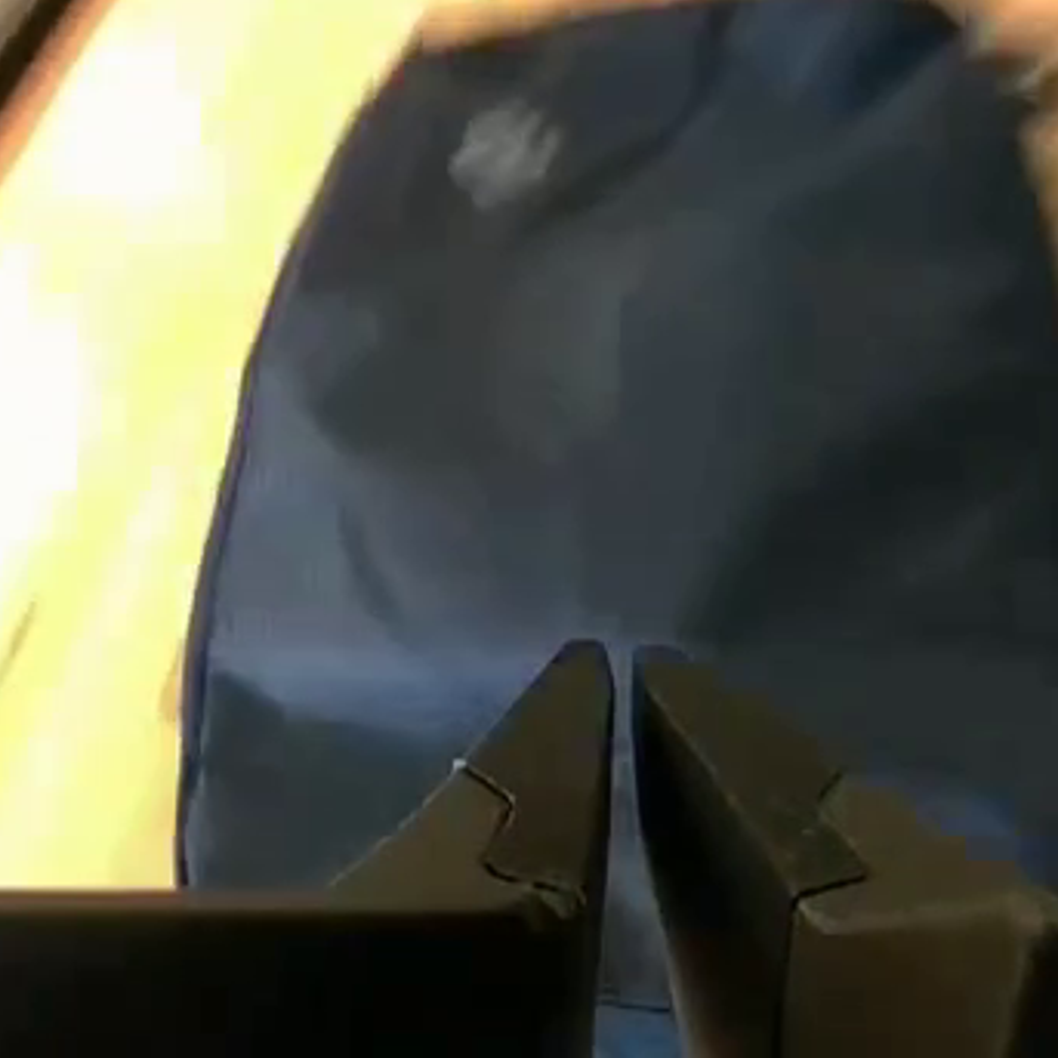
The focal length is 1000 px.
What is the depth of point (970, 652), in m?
0.235
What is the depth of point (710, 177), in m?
0.306
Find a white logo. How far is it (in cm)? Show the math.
Pixel: (510, 143)
Edges: (465, 189), (539, 115)
Span in the image = √((539 - 465)² + (189 - 115)²) = 105 px
Real span ≈ 3.5 cm
Depth = focal length · real span / span in the image = 1000 · 3.5 / 105 = 33.3 cm
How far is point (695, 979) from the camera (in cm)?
7.9
